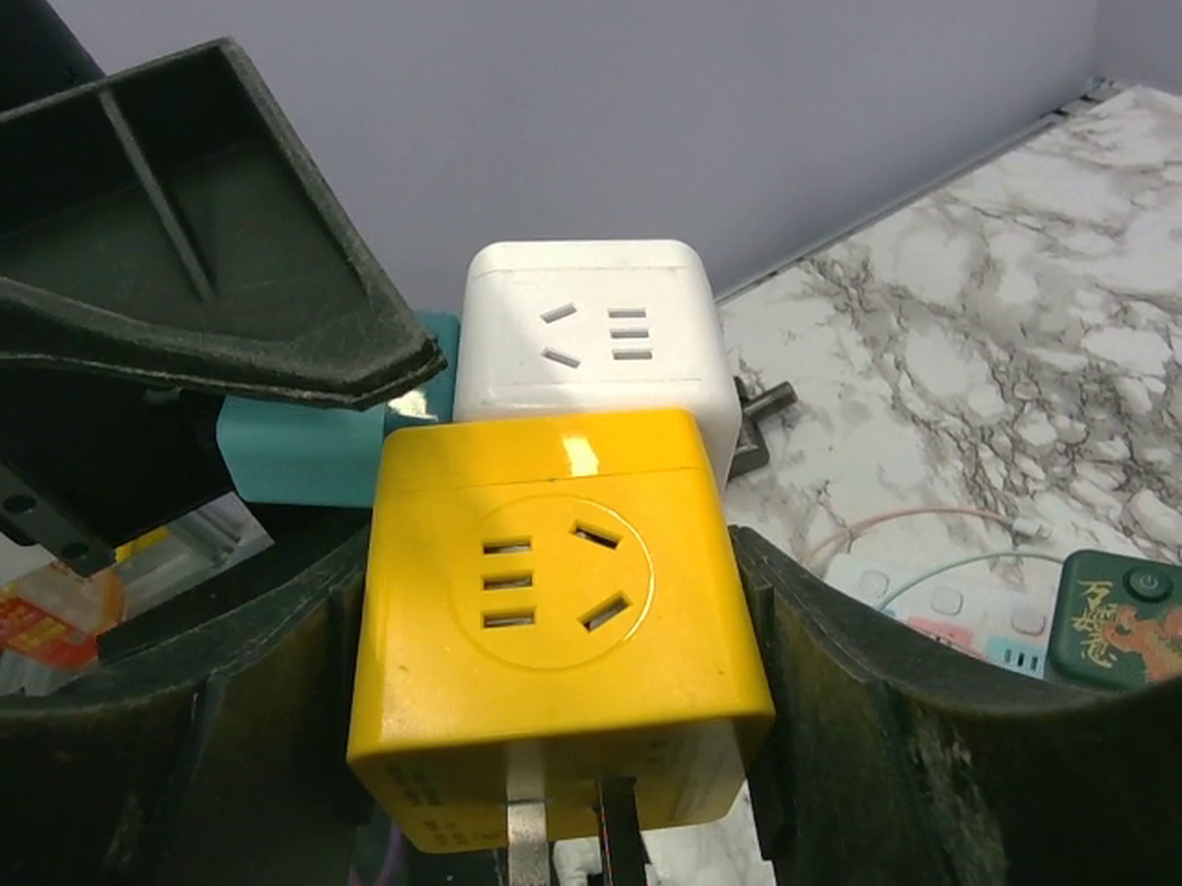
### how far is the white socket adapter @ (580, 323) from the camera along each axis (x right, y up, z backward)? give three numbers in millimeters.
[-3, 25, -150]

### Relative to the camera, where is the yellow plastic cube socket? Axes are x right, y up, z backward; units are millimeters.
[-5, -27, -102]

